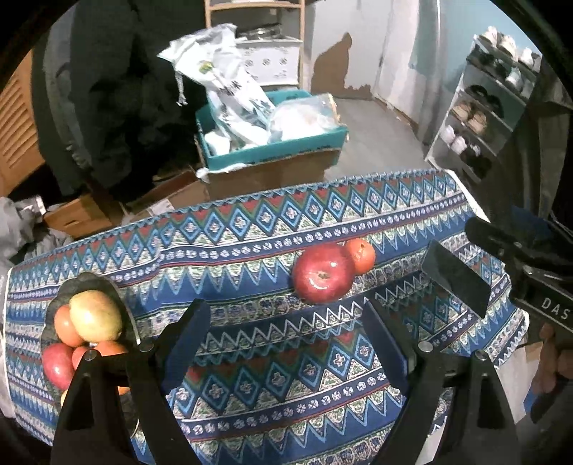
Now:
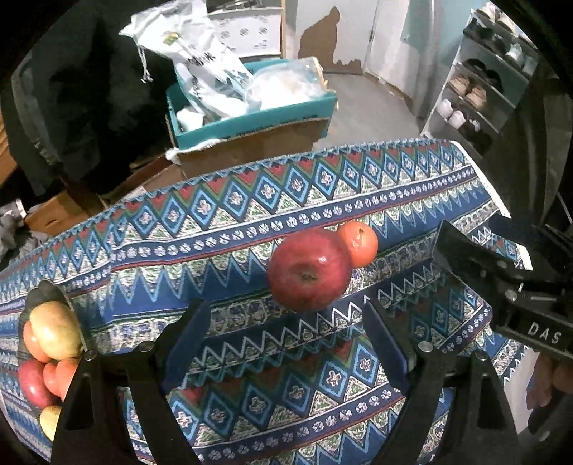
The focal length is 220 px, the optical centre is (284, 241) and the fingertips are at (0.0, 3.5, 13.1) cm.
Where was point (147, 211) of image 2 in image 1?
[191, 221]
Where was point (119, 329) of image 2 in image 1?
[165, 315]
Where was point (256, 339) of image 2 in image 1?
[280, 326]
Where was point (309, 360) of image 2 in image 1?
[320, 344]
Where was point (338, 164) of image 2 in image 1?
[346, 193]
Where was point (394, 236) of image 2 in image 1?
[389, 252]
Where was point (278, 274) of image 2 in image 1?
[300, 276]
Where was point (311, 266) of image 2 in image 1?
[325, 270]
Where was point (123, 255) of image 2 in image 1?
[171, 255]
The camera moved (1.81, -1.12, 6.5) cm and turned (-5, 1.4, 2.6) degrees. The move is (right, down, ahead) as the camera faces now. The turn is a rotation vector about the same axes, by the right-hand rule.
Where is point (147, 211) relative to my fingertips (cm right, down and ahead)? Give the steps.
Same point in image 1: (191, 221)
Lens distortion: too large to triangulate
Depth by eye ≈ 21.0 cm
Right of the camera ≈ -15.4 cm
Down from the camera ≈ -3.4 cm
From the fingertips = (right, down, depth) - fingertips = (-15.4, -3.4, 21.0) - (0.0, 3.5, 13.1) = (-15.4, -6.9, 7.9) cm
Between the fingers? no
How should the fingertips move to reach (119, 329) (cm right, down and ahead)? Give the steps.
Same point in image 1: (165, 315)
Lens distortion: too large to triangulate
Depth by eye ≈ 14.7 cm
Right of the camera ≈ -15.2 cm
Down from the camera ≈ 8.2 cm
From the fingertips = (right, down, depth) - fingertips = (-15.2, 8.2, 14.7) - (0.0, 3.5, 13.1) = (-15.2, 4.7, 1.6) cm
Between the fingers? no
